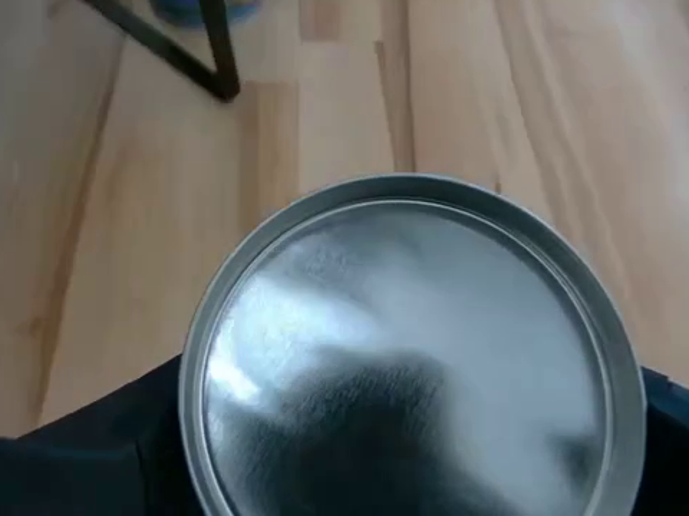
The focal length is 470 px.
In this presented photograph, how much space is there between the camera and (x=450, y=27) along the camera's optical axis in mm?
264

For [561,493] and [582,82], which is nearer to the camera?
[561,493]

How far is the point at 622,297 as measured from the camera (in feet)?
0.630

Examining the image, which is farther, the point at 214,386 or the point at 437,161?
the point at 437,161

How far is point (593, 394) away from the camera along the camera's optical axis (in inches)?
2.75

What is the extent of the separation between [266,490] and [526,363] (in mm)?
43

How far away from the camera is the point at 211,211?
0.667ft

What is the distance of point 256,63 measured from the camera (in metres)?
0.245

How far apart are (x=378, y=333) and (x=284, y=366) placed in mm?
15

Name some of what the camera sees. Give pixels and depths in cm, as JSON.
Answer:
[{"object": "can", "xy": [409, 364], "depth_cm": 7.2}]

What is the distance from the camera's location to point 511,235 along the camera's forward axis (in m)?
0.079

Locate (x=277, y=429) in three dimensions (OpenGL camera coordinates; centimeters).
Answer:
(-1.0, -2.5, -6.7)

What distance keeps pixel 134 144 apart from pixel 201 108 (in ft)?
0.121

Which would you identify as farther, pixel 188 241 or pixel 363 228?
pixel 188 241

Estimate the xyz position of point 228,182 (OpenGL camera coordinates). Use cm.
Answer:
(-5.2, 3.4, -21.0)

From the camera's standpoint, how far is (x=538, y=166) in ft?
0.728

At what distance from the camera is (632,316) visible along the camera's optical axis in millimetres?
188

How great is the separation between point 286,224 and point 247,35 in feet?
0.707
